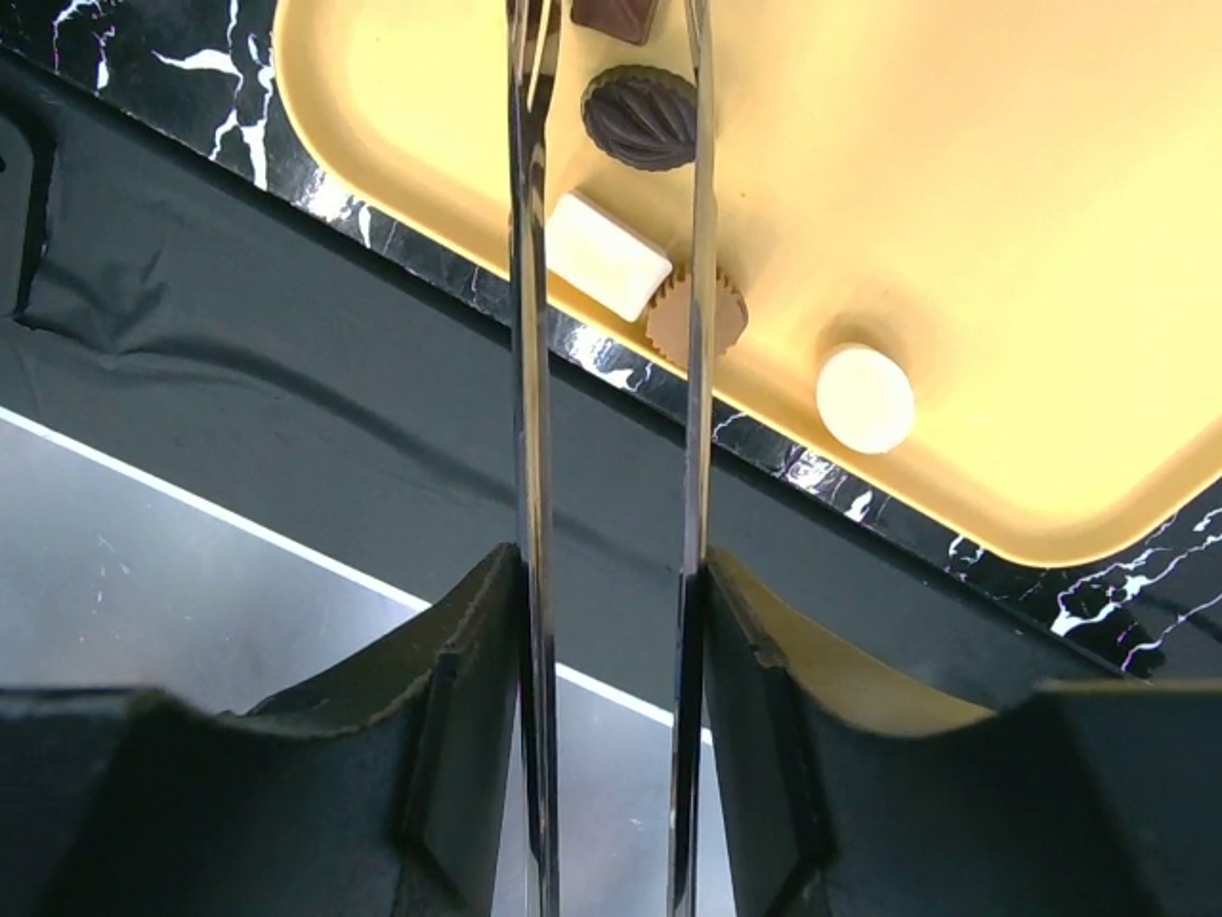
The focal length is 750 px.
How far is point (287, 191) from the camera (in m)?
0.224
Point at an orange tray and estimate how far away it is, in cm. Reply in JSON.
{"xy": [969, 190], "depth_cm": 20.8}
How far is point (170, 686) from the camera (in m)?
0.348
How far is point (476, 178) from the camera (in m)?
0.215
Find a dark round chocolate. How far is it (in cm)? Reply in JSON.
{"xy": [638, 109], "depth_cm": 19.1}
